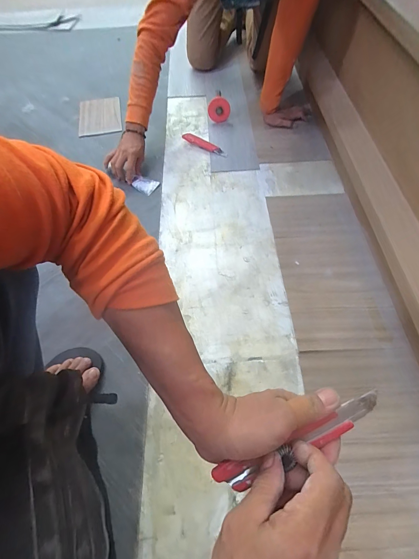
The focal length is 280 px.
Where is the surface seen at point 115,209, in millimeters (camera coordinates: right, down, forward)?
(-81, -60, 243)

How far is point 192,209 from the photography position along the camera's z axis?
827 millimetres

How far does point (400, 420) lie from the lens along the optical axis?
0.522 m

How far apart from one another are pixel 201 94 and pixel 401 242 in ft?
3.242

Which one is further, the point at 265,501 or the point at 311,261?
the point at 311,261

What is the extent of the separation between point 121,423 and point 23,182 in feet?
1.581

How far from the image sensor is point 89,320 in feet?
2.155

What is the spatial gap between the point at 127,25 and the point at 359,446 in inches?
85.81

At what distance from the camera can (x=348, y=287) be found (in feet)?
2.193

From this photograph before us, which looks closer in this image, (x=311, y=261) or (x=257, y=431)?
(x=257, y=431)

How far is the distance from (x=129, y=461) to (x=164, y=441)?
0.066 m

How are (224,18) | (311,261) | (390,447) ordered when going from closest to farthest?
(390,447), (311,261), (224,18)

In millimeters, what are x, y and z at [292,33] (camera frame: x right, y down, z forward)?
(237, -701, 812)

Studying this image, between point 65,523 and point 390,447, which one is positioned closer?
point 65,523

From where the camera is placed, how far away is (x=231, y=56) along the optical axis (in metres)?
1.280

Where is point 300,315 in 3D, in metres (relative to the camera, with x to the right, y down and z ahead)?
(0.200, 0.078, 0.624)

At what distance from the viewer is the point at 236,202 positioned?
833mm

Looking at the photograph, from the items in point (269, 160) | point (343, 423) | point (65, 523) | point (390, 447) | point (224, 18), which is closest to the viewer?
point (65, 523)

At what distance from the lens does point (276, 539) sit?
184mm

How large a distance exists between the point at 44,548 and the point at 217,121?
1.151 metres

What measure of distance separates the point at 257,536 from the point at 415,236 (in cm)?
57.5

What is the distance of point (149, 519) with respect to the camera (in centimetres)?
46.5

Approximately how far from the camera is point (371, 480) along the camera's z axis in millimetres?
480
